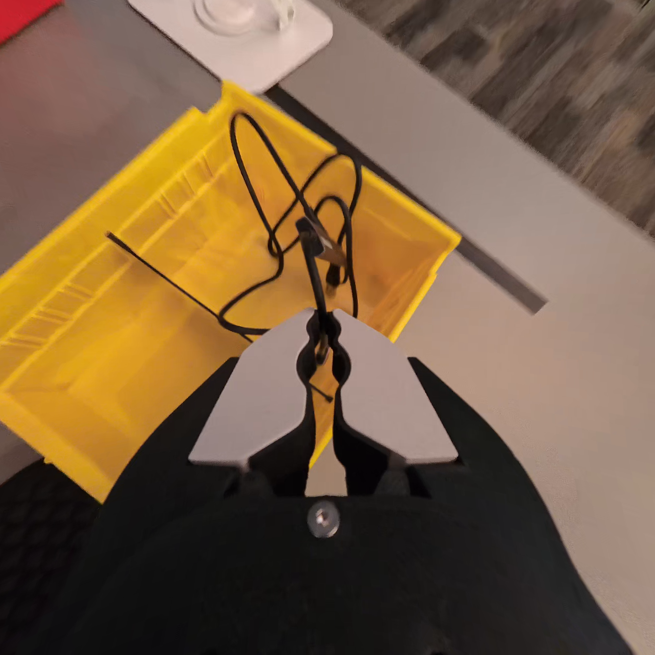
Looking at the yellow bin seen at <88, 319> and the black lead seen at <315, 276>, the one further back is the yellow bin.
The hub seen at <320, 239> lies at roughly 5 in from the camera.
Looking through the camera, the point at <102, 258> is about 8 in away.
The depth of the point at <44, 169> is 11 in.
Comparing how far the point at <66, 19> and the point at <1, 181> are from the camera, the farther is the point at <66, 19>.
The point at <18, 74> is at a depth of 12 in.
